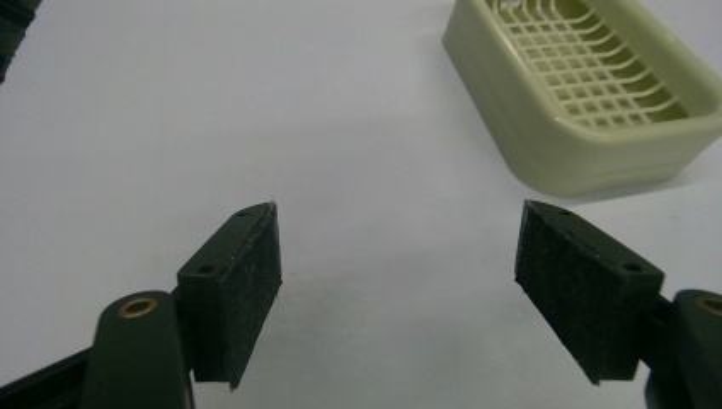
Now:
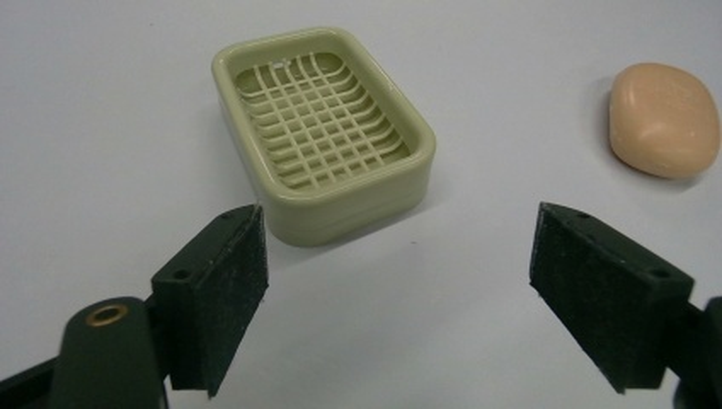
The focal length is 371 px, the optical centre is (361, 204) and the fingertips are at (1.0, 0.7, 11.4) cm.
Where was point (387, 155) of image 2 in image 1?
[648, 116]
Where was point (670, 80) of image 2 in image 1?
out of view
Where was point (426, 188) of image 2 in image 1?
[692, 160]
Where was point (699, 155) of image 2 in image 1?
out of view
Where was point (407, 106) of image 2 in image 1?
[694, 62]
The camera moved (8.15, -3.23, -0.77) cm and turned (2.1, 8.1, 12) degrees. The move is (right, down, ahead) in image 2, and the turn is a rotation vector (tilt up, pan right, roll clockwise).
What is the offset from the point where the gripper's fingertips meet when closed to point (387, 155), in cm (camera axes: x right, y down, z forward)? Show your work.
Match in image 1: (648, 116)
Lens distortion: small
With the camera's turn undone = (648, 116) rotated by (-2.1, -8.1, -12) degrees = (550, 90)
Disparity in x = 550 - 387 = 163 px
Pixels from centre = 550 - 361 = 189 px
Depth = (focal length * move right - pixels from centre * move ahead) / disparity = (371 * 8.15 - 189 * (-0.77)) / 163 = (3023.65 - (-145.53)) / 163 = 3169.18 / 163 = 19.4 cm
Right of the camera = (x - centre x) * depth / focal length = (387 - 361) * 19.4 / 371 = 1.4 cm
Down from the camera = (y - centre y) * depth / focal length = (155 - 204) * 19.4 / 371 = -2.6 cm
Offset = (right, down, depth) - fingertips = (1.4, -2.6, 19.4) - (1.0, 0.7, 11.4) = (0.4, -3.3, 8.0) cm
Between the fingers? no
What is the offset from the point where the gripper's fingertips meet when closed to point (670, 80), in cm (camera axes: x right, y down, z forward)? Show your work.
Match in image 1: out of view, so can't triangulate
Depth by eye: about 22.3 cm
Right of the camera: about 18.8 cm
Down from the camera: about -7.5 cm
Offset = (right, down, depth) - fingertips = (18.8, -7.5, 22.3) - (1.0, 0.7, 11.4) = (17.8, -8.2, 10.9) cm
Between the fingers? no
